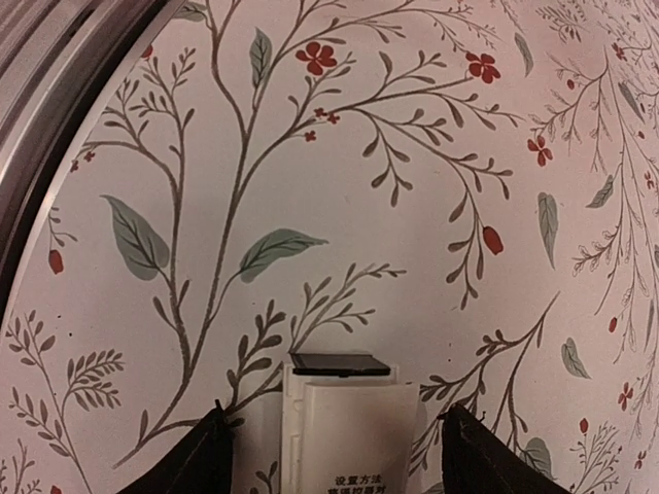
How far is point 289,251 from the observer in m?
0.108

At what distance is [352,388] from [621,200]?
0.566 feet

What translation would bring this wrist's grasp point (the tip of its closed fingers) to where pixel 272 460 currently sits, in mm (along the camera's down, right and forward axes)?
(16, -20, 2)

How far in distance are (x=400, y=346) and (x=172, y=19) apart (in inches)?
6.11

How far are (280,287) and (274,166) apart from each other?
0.039 meters

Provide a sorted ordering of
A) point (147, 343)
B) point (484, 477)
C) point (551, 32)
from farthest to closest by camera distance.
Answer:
point (551, 32)
point (147, 343)
point (484, 477)

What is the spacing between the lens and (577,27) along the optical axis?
0.546 feet

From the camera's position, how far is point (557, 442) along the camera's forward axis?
0.113 meters

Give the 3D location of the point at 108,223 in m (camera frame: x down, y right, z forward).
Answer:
(-0.007, -0.073, 0.099)

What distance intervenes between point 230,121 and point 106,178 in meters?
0.047

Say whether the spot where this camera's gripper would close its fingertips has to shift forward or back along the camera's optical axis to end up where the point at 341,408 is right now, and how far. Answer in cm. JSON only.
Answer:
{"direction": "back", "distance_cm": 1.7}

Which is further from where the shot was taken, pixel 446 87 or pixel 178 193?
pixel 446 87

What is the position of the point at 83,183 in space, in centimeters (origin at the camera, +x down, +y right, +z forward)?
(-2.1, -8.5, 10.0)

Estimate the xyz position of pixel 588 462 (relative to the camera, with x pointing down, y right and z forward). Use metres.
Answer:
(0.104, 0.123, 0.114)

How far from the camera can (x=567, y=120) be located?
0.143m

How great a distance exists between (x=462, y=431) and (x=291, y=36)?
0.147m

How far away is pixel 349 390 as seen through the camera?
7.7cm

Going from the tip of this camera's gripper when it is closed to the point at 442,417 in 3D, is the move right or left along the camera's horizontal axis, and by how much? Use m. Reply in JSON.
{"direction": "right", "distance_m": 0.037}

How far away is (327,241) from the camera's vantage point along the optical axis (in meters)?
0.111

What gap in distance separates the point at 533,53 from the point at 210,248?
0.607 ft

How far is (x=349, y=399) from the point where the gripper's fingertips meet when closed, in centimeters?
2.3

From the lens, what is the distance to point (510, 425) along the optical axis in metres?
0.111

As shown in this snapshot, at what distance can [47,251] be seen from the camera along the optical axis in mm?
94

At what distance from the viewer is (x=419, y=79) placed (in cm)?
12.9

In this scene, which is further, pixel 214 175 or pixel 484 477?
pixel 214 175

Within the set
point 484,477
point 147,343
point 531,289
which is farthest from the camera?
point 531,289
